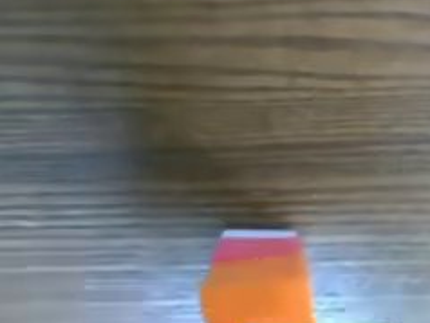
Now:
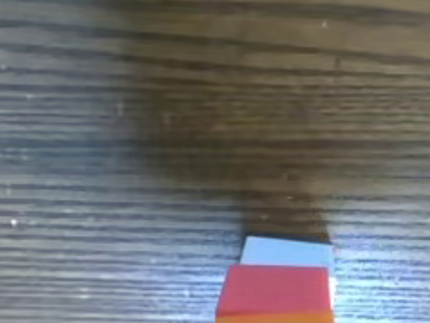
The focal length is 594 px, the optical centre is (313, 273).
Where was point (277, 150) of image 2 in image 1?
[246, 154]
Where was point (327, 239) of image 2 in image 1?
[292, 227]
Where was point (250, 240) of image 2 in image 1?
[227, 232]
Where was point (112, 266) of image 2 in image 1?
[111, 259]
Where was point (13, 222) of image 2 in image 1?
[26, 225]
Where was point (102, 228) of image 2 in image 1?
[102, 227]
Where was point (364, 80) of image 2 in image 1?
[313, 94]
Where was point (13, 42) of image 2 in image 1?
[30, 76]
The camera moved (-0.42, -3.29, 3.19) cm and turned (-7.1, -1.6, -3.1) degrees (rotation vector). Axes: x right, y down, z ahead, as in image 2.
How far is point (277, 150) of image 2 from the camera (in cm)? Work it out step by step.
Match in image 1: (246, 154)
Lens distortion: small
With the camera's turn undone = (246, 154) rotated by (7.1, 1.6, 3.1) degrees = (270, 72)
Shift in y = 72 - 150 = -78 px
Pixels from centre = 72 - 273 = -201 px
Depth = (focal length * move down - pixels from centre * move ahead) / shift = (594 * (-3.29) - (-201) * 3.19) / (-78) = (-1954.26 - (-641.19)) / (-78) = -1313.07 / (-78) = 16.8 cm
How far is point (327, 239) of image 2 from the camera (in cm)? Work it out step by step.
Match in image 1: (292, 227)
Lens distortion: small
With the camera's turn undone = (292, 227) rotated by (7.1, 1.6, 3.1) degrees = (313, 151)
Shift in y = 151 - 239 = -88 px
Pixels from centre = 151 - 273 = -122 px
Depth = (focal length * move down - pixels from centre * move ahead) / shift = (594 * (-3.29) - (-122) * 3.19) / (-88) = (-1954.26 - (-389.18)) / (-88) = -1565.08 / (-88) = 17.8 cm
